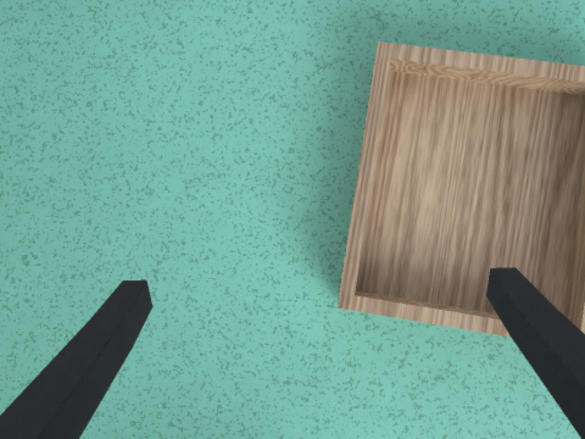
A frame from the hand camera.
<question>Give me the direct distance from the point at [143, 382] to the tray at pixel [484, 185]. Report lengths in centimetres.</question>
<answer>approximately 22cm</answer>
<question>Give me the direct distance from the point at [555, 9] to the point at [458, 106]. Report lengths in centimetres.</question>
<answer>approximately 7cm</answer>
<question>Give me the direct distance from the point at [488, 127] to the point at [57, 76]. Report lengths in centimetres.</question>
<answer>approximately 24cm</answer>
